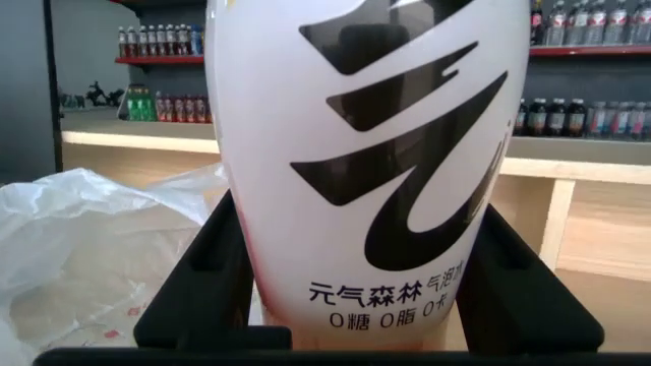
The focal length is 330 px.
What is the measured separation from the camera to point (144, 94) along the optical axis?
1.934 metres

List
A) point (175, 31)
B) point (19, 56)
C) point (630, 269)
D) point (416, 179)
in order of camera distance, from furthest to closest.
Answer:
point (175, 31) > point (19, 56) > point (630, 269) > point (416, 179)

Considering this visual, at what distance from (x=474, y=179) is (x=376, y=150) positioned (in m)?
0.023

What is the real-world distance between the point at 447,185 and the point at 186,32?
2.048 meters

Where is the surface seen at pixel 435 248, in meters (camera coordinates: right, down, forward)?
(0.024, 0.014, 0.072)

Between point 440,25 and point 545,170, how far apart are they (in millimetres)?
338

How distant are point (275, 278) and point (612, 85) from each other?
6.426 ft

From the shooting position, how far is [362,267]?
0.071 metres

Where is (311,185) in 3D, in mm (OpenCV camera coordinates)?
(-2, 1, 64)

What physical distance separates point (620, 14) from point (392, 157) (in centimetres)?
190.5

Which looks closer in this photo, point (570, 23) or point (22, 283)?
point (22, 283)

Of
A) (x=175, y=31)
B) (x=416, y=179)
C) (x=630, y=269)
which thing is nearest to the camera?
(x=416, y=179)

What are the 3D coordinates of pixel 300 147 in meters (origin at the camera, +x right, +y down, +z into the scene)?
(-0.004, -0.006, 0.060)

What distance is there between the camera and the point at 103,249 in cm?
40.4

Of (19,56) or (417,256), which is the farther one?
(19,56)

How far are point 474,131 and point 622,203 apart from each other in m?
0.448

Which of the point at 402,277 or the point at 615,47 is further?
the point at 615,47

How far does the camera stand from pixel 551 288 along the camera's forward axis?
73 millimetres

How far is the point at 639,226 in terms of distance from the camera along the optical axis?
0.380 meters

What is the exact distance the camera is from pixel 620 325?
0.334 metres

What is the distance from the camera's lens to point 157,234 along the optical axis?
17.18 inches

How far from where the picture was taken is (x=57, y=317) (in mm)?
347

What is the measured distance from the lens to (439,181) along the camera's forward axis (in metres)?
0.065
